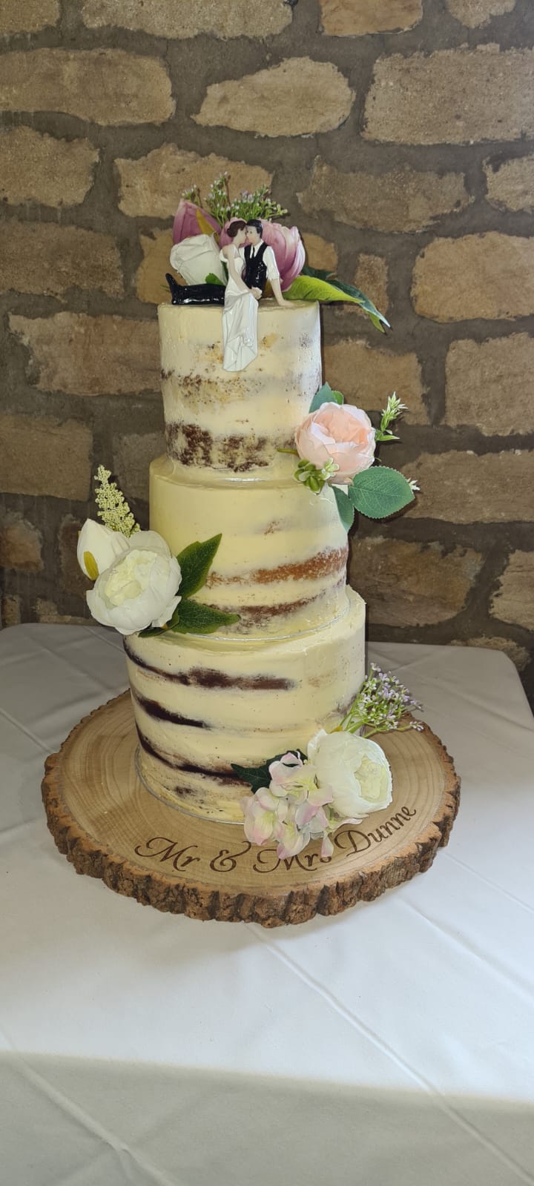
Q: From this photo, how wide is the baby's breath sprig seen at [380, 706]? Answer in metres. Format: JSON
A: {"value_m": 0.070}
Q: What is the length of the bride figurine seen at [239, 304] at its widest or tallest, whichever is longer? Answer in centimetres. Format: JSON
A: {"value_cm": 13.6}
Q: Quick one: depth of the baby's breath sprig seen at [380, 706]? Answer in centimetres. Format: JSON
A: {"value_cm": 124.5}
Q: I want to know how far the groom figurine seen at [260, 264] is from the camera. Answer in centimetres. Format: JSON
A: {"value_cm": 111.7}
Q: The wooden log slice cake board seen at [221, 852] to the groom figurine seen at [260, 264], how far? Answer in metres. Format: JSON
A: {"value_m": 0.567}
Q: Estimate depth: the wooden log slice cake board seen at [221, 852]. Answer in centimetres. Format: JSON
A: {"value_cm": 119.5}
